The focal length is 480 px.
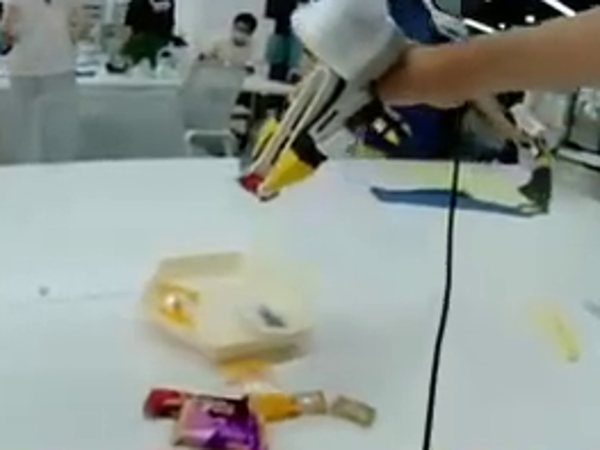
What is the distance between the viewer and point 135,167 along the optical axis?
1.077m

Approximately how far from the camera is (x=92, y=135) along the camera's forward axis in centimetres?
250.8

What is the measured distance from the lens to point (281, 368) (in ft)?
1.628

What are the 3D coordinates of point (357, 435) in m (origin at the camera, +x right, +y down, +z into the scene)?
(0.055, 0.193, 0.417)

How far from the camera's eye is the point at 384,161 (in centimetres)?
155.1

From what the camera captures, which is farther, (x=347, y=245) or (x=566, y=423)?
(x=347, y=245)

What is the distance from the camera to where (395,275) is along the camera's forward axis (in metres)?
0.759

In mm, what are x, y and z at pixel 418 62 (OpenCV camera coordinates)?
(102, -137, 387)

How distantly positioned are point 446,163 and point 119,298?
4.625 ft

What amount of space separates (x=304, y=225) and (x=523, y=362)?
47.4 centimetres

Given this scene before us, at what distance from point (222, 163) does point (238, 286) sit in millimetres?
651

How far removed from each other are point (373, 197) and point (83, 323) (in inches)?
30.58

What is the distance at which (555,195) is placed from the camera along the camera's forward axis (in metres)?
1.576

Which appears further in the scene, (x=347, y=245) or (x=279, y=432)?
(x=347, y=245)

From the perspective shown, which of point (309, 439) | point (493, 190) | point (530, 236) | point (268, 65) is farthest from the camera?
point (268, 65)

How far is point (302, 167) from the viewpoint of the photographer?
43.1cm

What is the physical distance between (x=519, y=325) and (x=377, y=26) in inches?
19.91

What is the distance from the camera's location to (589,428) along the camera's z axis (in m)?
0.454

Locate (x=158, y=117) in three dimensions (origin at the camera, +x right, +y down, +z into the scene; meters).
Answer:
(-0.813, -0.628, 2.688)

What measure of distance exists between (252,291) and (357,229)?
0.348 m

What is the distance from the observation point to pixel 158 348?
0.488m

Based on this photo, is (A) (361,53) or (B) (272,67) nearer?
(A) (361,53)

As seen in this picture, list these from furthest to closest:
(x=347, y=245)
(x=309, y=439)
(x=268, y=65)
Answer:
(x=268, y=65) → (x=347, y=245) → (x=309, y=439)
